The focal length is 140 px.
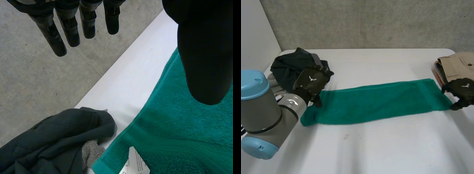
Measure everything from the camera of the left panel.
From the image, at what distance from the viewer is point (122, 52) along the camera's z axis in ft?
2.484

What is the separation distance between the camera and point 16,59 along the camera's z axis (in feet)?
1.798

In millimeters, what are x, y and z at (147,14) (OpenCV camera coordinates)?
(178, -423, 812)

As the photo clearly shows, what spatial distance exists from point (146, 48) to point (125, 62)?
0.341 feet

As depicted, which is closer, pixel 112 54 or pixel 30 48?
pixel 30 48

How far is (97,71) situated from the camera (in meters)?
0.703

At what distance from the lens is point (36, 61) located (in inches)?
22.81

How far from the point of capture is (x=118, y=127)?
1.058 feet

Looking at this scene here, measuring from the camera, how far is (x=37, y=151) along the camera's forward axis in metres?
0.259

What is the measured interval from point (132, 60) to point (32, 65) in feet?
1.327

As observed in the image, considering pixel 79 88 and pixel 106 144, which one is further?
pixel 79 88

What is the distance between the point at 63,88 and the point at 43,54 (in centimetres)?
16.4

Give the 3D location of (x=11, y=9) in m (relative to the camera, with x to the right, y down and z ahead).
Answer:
(-0.393, -0.293, 0.529)

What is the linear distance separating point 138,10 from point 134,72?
491 mm

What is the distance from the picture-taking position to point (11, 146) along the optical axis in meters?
0.257

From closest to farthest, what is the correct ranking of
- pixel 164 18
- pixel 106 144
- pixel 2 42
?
pixel 106 144 → pixel 2 42 → pixel 164 18

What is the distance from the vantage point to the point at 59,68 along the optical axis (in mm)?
622

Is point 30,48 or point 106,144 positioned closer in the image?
point 106,144

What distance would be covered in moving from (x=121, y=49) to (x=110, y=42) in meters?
0.071

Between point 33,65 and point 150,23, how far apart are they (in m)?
0.651

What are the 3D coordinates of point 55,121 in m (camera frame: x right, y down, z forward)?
(-0.124, 0.068, 0.287)

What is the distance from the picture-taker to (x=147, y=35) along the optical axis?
0.681 m

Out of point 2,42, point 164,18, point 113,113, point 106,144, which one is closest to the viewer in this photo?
point 106,144
